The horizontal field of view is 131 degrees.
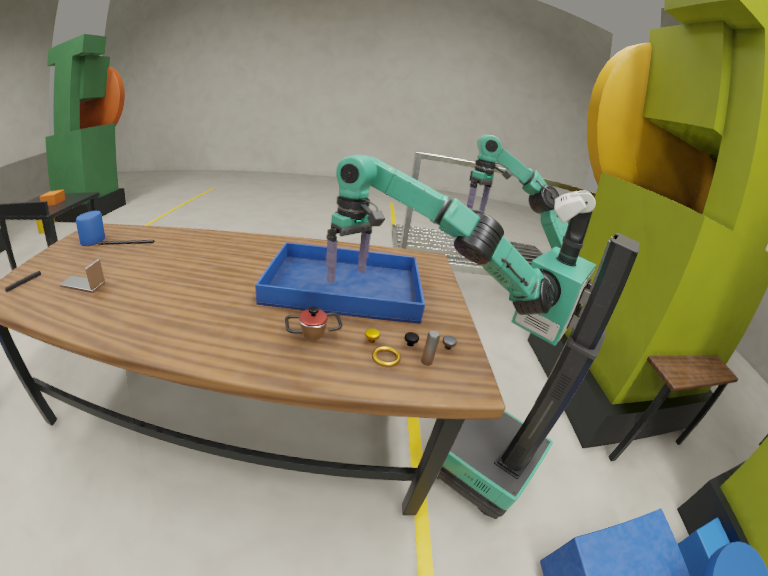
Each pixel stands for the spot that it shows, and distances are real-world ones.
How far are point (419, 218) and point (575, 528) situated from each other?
4.368 metres

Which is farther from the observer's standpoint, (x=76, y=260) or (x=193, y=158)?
(x=193, y=158)

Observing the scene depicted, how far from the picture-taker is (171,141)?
21.012 ft

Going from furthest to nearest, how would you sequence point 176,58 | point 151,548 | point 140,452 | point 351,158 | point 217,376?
point 176,58 → point 140,452 → point 151,548 → point 217,376 → point 351,158

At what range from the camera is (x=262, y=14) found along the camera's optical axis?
16.889 ft

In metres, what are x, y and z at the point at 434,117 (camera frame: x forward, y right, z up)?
(6.403, 1.068, 3.607)

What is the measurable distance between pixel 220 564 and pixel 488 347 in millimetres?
2060

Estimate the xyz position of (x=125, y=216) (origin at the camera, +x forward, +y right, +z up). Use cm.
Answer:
(371.6, -369.7, 102.3)

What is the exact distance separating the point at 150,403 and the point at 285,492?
88.6cm

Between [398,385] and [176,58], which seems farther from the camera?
[176,58]

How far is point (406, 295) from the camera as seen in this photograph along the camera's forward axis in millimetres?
1154

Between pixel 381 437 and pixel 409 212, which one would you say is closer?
pixel 381 437

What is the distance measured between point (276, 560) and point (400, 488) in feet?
2.009

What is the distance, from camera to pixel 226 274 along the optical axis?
113.9 cm

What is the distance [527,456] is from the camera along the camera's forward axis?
3.486 feet

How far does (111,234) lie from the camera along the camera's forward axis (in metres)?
1.332

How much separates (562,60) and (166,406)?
8.787 m

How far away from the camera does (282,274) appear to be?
1.170m

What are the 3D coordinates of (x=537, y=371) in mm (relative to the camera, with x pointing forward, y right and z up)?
(2082, 1052, -572)

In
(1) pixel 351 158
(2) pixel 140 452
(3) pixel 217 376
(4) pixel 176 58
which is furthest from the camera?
(4) pixel 176 58

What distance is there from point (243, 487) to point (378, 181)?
1299 millimetres

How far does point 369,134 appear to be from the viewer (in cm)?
658.7

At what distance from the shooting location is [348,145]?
6.697 m
